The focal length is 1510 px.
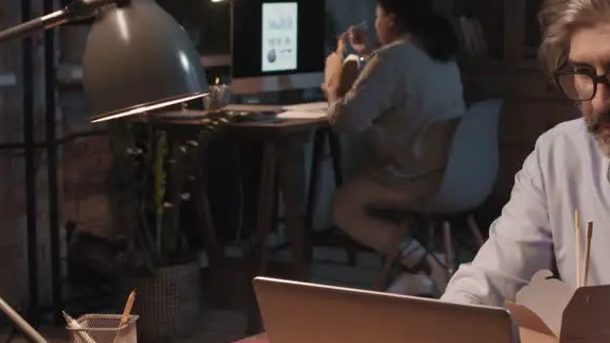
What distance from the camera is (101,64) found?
5.88ft

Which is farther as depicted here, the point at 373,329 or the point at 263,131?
the point at 263,131

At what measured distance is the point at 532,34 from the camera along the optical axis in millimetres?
7290

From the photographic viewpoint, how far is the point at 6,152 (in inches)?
218

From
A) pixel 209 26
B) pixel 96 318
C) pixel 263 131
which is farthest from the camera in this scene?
pixel 209 26

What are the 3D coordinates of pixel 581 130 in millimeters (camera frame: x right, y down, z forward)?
(433, -65, 2347)

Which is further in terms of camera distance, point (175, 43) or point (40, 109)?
point (40, 109)

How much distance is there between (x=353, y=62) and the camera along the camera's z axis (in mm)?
5663

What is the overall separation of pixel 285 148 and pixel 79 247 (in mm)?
977

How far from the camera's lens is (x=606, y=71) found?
6.98 feet

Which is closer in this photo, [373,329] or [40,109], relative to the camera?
[373,329]

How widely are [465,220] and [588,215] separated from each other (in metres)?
4.18

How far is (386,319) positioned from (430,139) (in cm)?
406

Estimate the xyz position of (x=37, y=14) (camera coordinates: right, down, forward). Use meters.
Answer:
(-0.95, -0.56, 5.48)

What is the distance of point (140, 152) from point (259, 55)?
762mm

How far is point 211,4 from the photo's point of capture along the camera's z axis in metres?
6.25

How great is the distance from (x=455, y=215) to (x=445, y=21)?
0.74m

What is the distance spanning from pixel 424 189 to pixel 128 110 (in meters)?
3.88

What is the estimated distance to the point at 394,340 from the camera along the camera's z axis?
1.59 metres

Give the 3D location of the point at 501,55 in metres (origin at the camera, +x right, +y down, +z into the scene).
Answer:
(0.97, -0.57, 7.48)

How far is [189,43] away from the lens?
1867mm

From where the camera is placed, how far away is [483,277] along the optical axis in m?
2.32

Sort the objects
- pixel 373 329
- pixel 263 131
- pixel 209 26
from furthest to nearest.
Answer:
1. pixel 209 26
2. pixel 263 131
3. pixel 373 329
